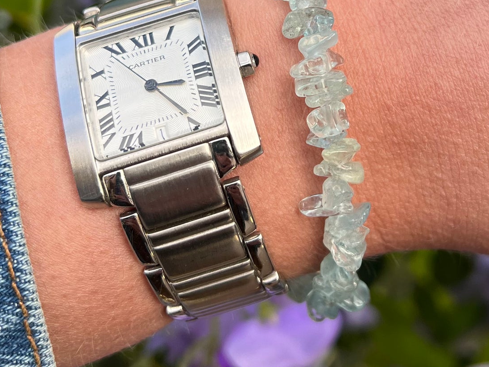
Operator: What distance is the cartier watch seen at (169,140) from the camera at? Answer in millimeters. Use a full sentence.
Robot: The cartier watch seen at (169,140) lies at roughly 145 mm from the camera.
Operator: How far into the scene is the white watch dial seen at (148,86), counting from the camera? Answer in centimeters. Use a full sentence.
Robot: The white watch dial seen at (148,86) is at a depth of 14.8 cm.
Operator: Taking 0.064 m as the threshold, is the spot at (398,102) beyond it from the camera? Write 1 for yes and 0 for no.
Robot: 1
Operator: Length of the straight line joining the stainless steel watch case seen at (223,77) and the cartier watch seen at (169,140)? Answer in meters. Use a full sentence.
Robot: The stainless steel watch case seen at (223,77) and the cartier watch seen at (169,140) are 0.013 m apart.
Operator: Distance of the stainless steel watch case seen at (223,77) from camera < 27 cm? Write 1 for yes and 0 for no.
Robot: 1
